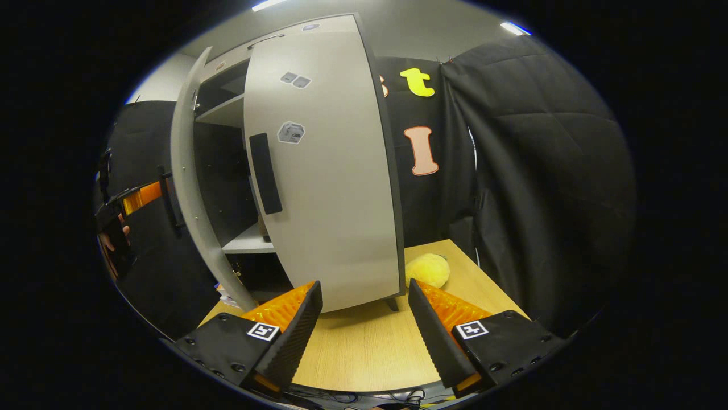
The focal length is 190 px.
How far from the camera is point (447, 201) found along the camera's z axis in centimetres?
101.1

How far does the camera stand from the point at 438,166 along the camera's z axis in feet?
3.172

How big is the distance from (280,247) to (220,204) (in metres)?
0.336

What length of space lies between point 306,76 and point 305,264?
404 millimetres

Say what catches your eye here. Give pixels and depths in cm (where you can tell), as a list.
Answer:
- white shelf [247, 244]: 42.6 cm
- wooden table [364, 353]
- yellow plush toy [426, 270]: 55.3 cm

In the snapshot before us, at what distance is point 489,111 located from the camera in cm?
61.4

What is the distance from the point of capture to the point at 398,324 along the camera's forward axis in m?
0.426

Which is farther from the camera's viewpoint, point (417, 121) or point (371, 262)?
point (417, 121)

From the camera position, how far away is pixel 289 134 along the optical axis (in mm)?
256

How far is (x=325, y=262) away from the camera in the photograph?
336 millimetres

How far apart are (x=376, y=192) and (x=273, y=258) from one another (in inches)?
22.62

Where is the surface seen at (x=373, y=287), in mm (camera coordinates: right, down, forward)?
(22, 209, 393)

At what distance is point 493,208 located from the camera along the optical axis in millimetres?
799

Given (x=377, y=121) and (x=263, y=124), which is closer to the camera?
(x=263, y=124)

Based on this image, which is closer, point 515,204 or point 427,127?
point 515,204

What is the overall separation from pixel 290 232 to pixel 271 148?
165 millimetres

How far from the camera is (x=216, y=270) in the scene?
0.341m

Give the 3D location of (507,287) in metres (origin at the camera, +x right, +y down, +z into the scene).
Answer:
(0.726, 0.455, 0.623)
